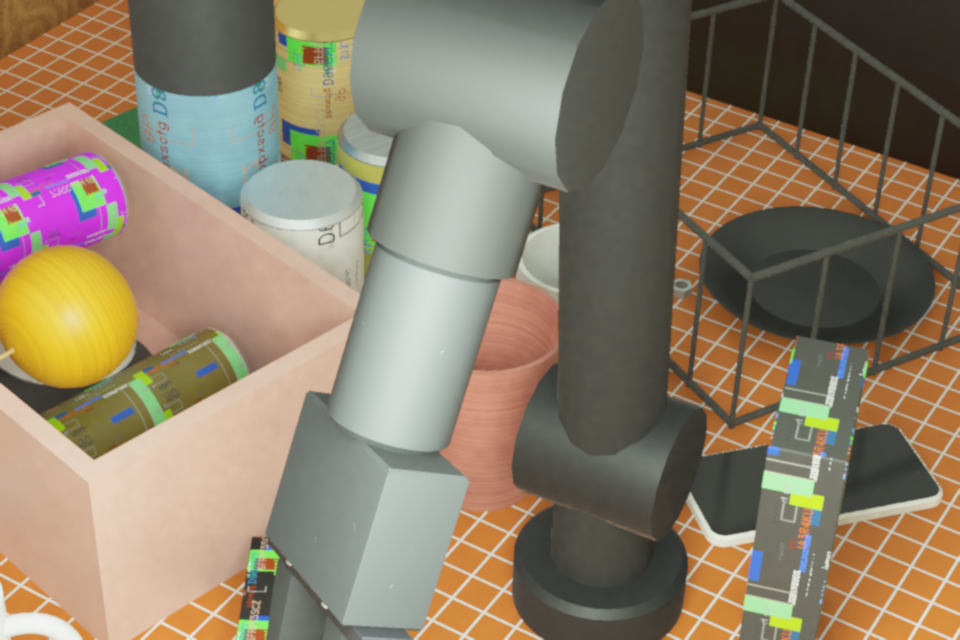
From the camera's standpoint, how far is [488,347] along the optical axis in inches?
44.68

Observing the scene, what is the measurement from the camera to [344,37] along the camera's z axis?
1.34 m

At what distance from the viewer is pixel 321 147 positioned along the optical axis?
54.54 inches

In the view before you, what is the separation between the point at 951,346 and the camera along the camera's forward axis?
1.26 meters

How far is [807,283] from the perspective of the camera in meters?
1.30

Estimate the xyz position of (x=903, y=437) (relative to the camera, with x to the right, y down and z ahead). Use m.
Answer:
(0.253, 0.070, 1.171)

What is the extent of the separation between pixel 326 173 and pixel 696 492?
297 millimetres

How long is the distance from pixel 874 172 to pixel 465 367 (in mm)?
793

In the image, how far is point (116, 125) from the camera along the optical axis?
54.71 inches

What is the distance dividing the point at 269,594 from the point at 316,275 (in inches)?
7.23

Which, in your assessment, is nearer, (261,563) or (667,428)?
(667,428)

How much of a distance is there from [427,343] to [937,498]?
54.4 centimetres

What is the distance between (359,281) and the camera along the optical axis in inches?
47.63

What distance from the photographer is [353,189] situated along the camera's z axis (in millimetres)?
1184

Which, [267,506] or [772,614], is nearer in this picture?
[772,614]

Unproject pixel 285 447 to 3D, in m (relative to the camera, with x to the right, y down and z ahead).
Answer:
(-0.105, 0.069, 1.057)

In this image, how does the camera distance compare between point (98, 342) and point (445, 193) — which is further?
point (98, 342)
